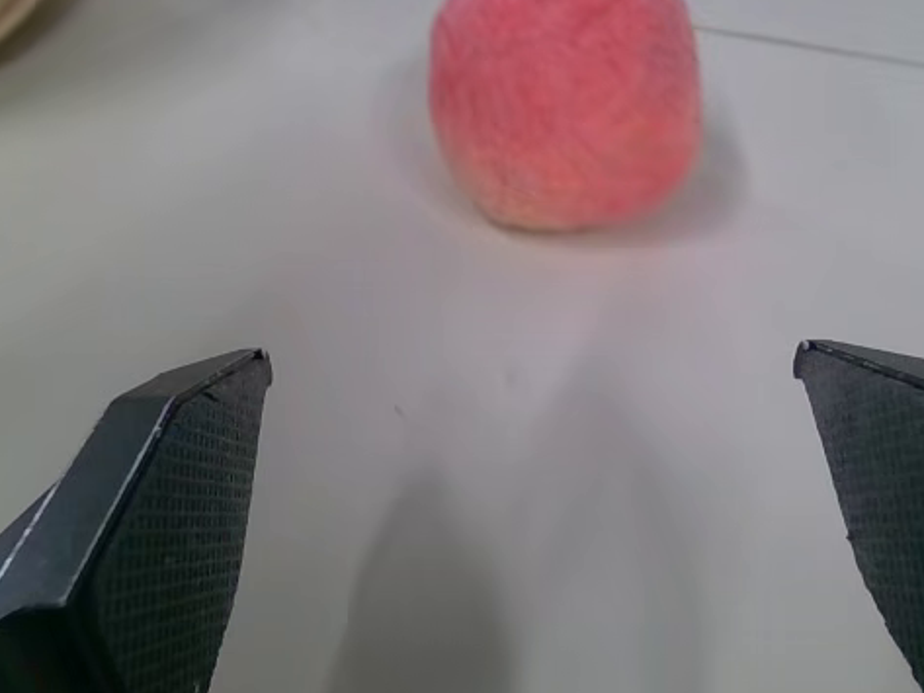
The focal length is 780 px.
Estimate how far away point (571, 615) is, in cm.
12.2
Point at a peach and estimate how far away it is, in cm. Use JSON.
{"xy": [567, 67], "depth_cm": 15.9}
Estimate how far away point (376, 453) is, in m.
0.141
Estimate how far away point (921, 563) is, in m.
0.076
